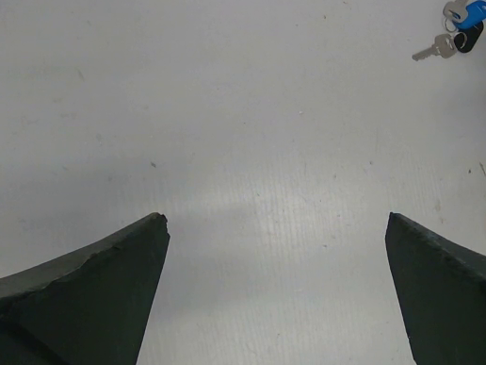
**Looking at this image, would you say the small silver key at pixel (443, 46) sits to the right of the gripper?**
yes

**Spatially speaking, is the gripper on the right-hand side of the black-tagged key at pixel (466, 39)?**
no

